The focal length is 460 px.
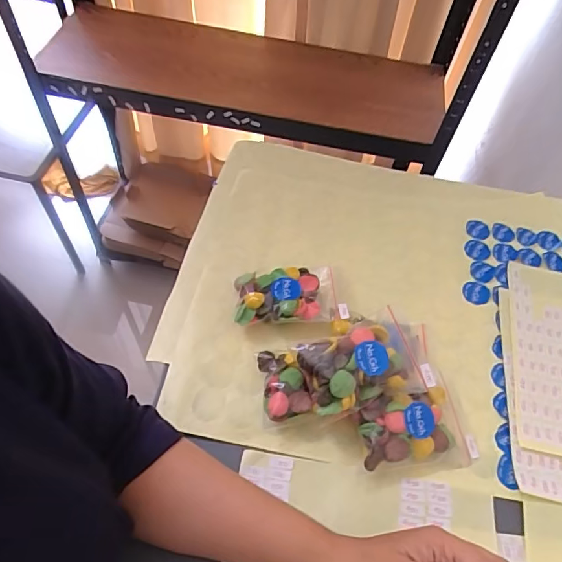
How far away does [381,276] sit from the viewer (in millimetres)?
484

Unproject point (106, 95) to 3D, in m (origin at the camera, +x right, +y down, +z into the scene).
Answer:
(-0.386, -0.410, 1.039)

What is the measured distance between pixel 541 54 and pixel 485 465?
2.951 ft

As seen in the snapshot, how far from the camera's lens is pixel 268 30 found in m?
1.27

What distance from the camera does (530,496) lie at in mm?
365

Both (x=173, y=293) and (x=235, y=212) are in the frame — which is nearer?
(x=173, y=293)

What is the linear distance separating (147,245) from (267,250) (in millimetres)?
1012

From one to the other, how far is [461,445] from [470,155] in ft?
3.16

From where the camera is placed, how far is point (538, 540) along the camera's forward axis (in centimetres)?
34.9

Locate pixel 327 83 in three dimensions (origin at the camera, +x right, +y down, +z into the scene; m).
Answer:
(0.109, -0.456, 1.077)

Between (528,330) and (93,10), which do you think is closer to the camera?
(528,330)

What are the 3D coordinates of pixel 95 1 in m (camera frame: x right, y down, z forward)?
(-0.489, -0.736, 1.249)

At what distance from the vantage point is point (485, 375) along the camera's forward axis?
0.43 metres

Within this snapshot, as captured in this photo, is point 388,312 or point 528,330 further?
point 528,330

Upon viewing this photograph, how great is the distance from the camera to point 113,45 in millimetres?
1110

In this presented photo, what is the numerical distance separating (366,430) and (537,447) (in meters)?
0.16

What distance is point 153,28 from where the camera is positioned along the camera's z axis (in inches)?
46.43

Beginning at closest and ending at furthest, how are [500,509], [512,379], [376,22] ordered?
[500,509], [512,379], [376,22]

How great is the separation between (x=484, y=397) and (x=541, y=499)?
91 millimetres

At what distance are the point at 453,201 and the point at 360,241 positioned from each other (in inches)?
5.63

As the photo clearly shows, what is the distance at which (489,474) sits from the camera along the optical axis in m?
0.38

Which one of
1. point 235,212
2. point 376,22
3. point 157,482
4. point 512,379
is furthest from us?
point 376,22

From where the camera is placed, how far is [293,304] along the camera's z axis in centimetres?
43.1
